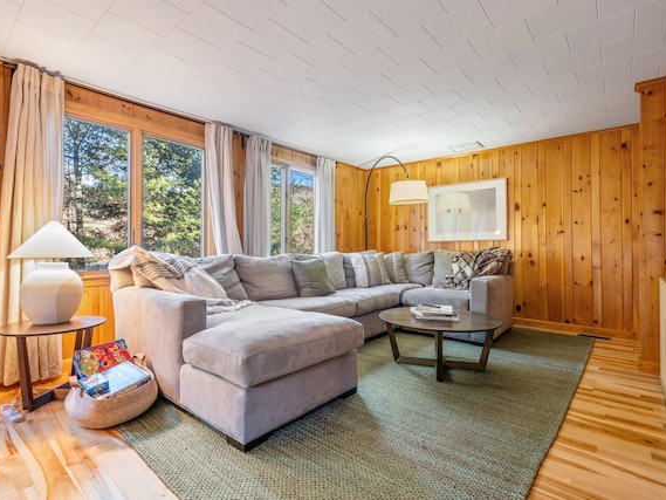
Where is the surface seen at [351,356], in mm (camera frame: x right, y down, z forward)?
(111, 647, 2128)

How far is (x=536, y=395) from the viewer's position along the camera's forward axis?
221 cm

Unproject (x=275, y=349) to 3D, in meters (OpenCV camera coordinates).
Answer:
(-0.27, 0.47, 1.66)

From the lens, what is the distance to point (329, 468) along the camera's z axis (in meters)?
1.45

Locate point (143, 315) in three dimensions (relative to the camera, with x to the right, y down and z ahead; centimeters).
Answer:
(-116, 40, 210)

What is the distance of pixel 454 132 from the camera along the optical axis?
12.7 feet

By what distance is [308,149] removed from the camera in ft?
14.8

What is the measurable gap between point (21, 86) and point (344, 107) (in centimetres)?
239

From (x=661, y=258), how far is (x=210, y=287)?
3.42 m

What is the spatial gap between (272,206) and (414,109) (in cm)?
202

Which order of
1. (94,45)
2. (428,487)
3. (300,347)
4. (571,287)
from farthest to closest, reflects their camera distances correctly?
(571,287) → (94,45) → (300,347) → (428,487)

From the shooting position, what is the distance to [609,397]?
7.29ft

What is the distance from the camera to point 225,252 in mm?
3494

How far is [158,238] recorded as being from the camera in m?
3.23

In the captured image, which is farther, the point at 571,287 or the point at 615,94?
the point at 571,287

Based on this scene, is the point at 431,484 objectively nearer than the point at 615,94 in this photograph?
Yes

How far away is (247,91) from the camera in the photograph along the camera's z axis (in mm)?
2831

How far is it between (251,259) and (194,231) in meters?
0.74

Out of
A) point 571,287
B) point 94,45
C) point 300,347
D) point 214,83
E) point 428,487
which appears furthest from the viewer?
point 571,287

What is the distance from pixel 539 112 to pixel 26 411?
14.8 ft

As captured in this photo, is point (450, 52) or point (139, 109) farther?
point (139, 109)

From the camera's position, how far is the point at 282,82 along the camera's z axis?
268cm

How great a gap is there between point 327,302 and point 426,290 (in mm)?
1278
